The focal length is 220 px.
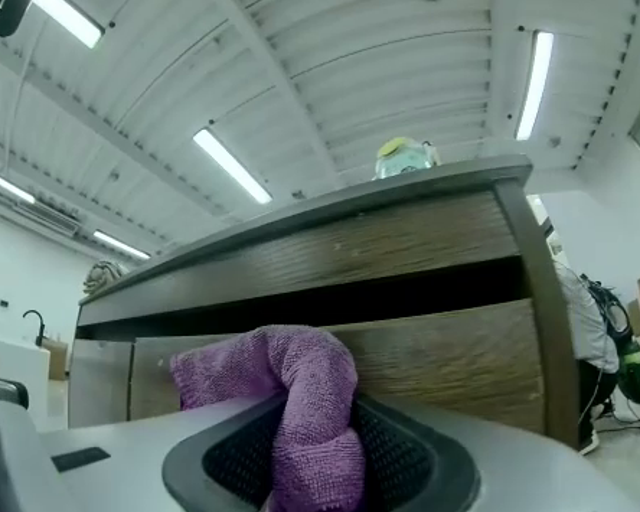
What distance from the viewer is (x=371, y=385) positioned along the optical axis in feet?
0.33

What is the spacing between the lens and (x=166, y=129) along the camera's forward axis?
78.31 inches

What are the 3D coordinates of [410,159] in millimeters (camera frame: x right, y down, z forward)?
(117, -129, 270)

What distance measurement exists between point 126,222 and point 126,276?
435.6 cm

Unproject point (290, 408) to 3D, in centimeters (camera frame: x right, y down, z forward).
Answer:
(-1.3, 6.4, 7.8)

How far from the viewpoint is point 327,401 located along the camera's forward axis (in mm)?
79

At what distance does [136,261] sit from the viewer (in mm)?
4062

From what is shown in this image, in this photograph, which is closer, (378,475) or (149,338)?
(378,475)

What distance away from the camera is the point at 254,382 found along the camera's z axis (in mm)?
96

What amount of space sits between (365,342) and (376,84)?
2.42 m

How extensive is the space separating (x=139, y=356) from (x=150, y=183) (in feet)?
11.41

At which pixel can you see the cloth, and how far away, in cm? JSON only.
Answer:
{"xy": [307, 443], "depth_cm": 6.8}

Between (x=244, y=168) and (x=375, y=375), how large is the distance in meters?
2.55

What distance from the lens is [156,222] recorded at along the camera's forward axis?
11.131ft

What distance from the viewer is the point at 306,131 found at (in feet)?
6.84

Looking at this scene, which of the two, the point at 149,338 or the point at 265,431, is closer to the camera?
the point at 265,431

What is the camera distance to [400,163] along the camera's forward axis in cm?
27.6

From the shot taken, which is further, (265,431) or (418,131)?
(418,131)
